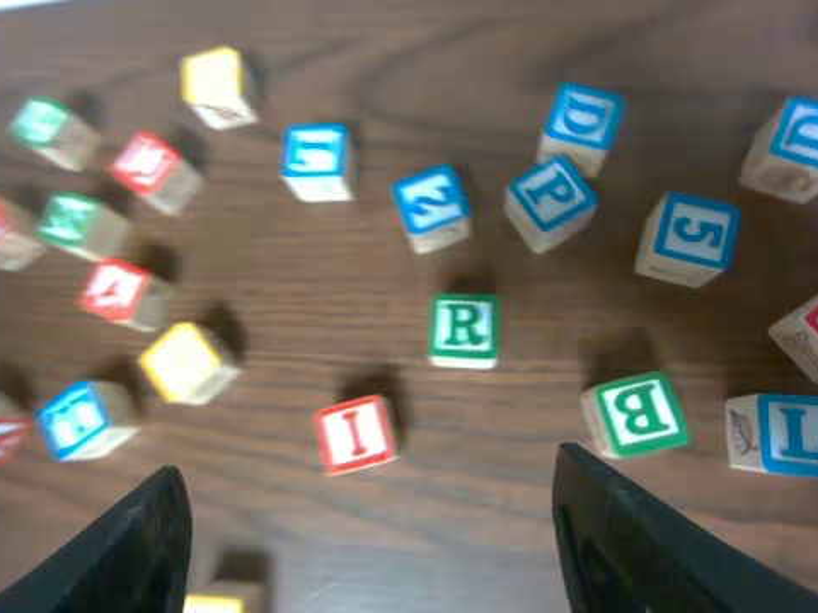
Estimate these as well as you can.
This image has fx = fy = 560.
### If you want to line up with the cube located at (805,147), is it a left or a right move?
right

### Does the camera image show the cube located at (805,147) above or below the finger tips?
above

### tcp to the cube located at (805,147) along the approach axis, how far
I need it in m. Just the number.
0.173

